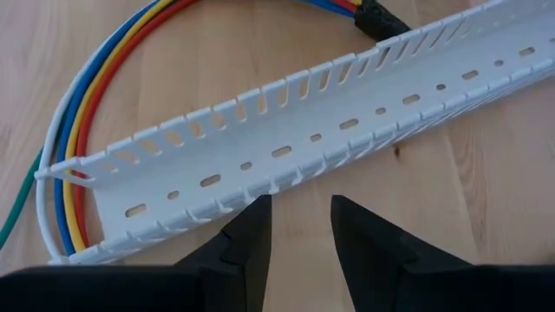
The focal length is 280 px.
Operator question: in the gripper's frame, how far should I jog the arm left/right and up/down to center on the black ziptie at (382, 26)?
6.5 centimeters right; 7.7 centimeters up

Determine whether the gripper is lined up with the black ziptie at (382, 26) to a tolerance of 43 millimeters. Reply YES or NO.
NO

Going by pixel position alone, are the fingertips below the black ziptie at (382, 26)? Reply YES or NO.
YES

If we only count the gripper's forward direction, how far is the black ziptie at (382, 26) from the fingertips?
about 12.8 centimeters

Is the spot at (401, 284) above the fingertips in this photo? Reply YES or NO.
NO

